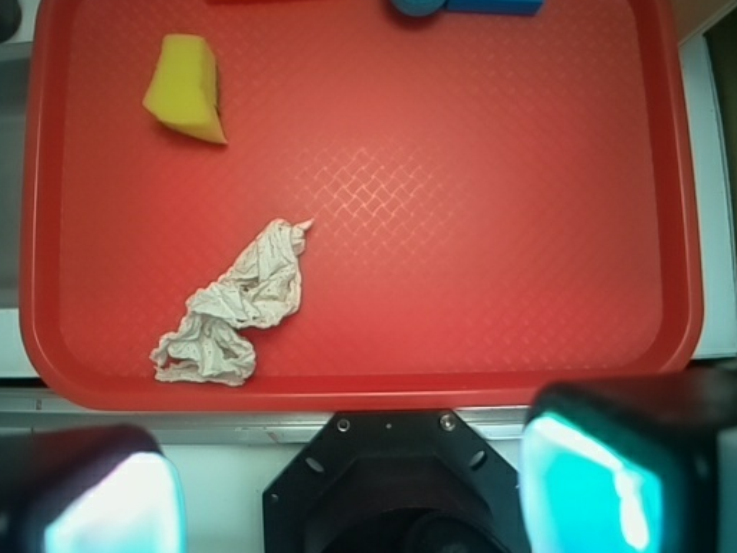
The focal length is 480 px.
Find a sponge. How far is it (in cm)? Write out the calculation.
Location: (181, 96)
Edge pixels: (173, 34), (185, 133)
Span in the image = √((185 − 173)² + (133 − 34)²) = 100 px
Physical span ≈ 5.8 cm
Depth = focal length × physical span / span in the image = 480 × 5.8 / 100 = 27.8 cm
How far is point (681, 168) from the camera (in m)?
0.283
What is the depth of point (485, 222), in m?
0.289
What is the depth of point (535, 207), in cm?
29.0
